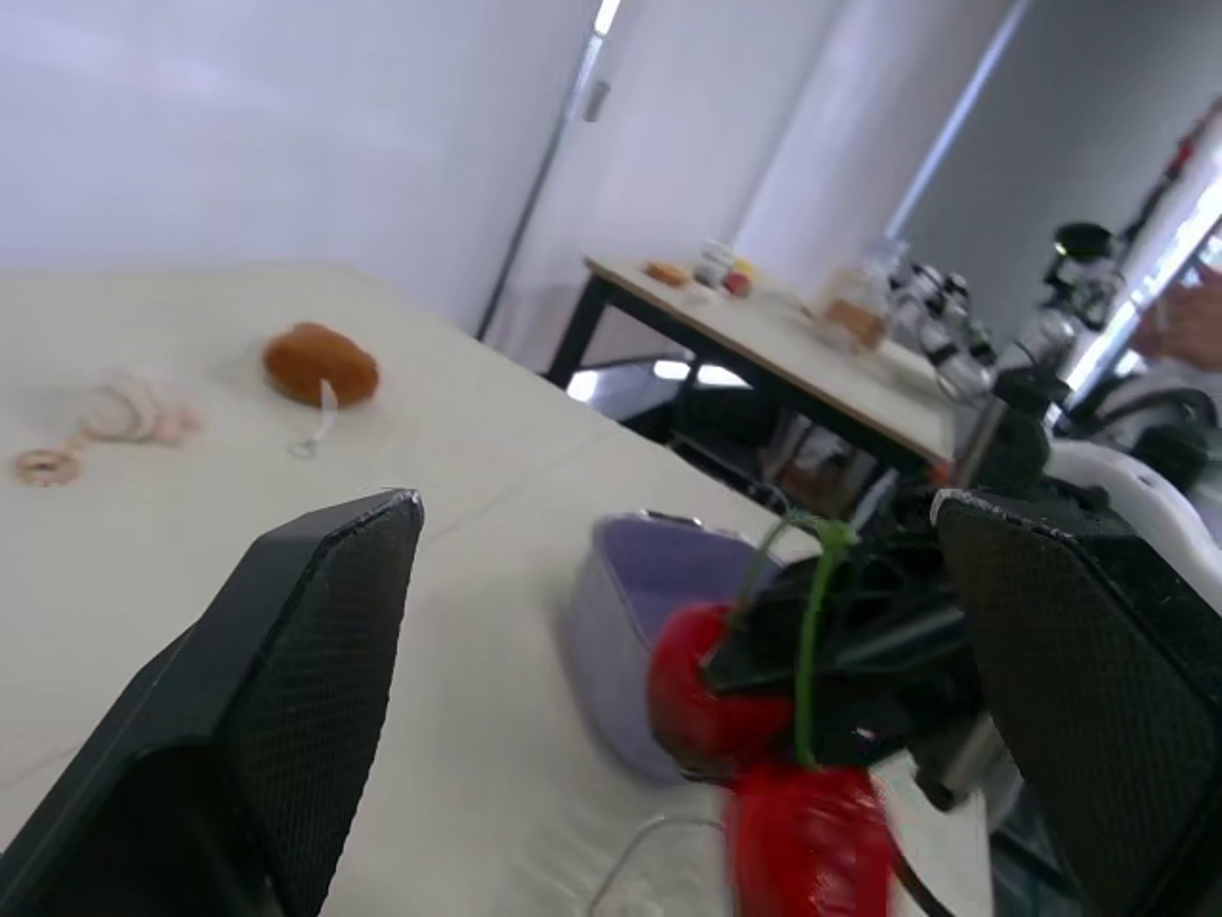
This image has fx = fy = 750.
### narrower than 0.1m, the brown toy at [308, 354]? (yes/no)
Yes.

